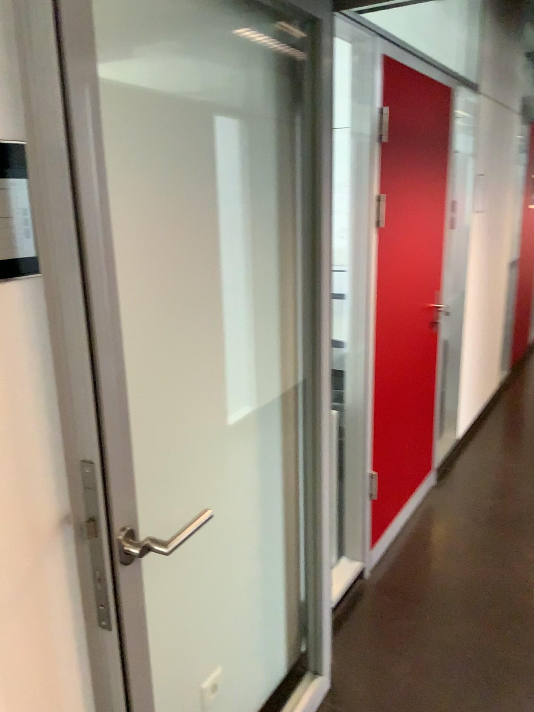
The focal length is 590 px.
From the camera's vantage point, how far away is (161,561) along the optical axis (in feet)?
4.39

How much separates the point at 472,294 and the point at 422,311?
3.78 ft

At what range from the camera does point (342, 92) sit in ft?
6.64

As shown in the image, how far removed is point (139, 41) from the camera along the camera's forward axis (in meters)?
1.13

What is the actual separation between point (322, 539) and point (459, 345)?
2.21 meters

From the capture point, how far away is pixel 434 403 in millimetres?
3449

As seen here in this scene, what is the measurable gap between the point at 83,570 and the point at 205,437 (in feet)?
1.64

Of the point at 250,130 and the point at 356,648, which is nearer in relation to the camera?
the point at 250,130

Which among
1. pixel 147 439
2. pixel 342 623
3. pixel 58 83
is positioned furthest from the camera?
pixel 342 623

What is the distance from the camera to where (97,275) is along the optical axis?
88 cm

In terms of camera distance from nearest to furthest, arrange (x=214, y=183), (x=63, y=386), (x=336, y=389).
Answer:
(x=63, y=386), (x=214, y=183), (x=336, y=389)

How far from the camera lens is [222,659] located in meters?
1.68

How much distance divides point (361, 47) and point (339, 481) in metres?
1.56

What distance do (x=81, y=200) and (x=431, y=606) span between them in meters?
2.18

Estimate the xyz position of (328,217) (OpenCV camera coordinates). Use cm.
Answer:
(18, -37, 169)

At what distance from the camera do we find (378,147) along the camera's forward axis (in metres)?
2.23

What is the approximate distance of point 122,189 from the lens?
44.6 inches

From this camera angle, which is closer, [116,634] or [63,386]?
[63,386]

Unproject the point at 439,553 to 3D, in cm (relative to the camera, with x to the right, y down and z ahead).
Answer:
(80, 95, 273)

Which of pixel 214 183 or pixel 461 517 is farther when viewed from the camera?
pixel 461 517

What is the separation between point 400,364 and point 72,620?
1.99 m

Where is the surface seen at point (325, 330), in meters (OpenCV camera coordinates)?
(0.17, -0.05, 1.72)

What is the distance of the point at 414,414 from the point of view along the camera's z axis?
309cm
